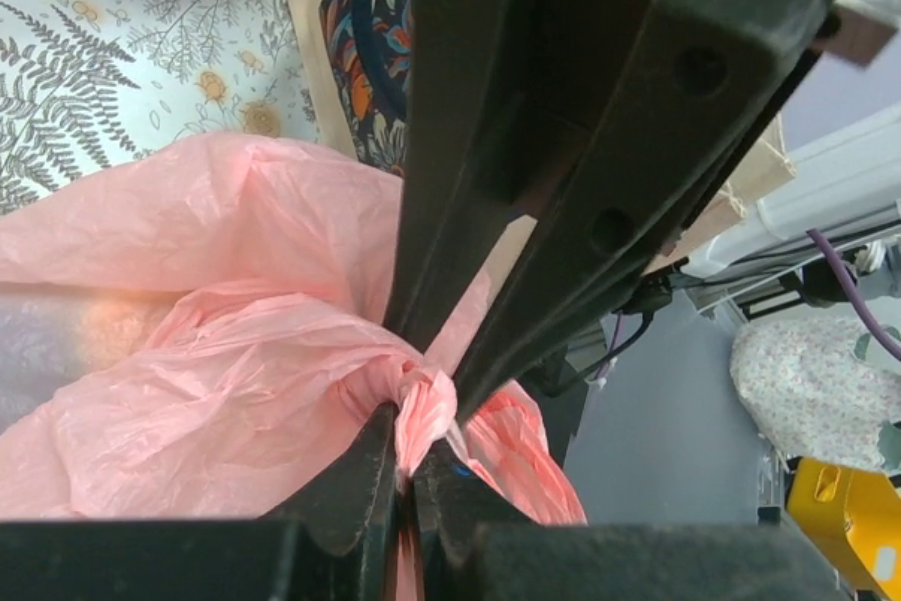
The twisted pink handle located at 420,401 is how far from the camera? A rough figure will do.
13cm.
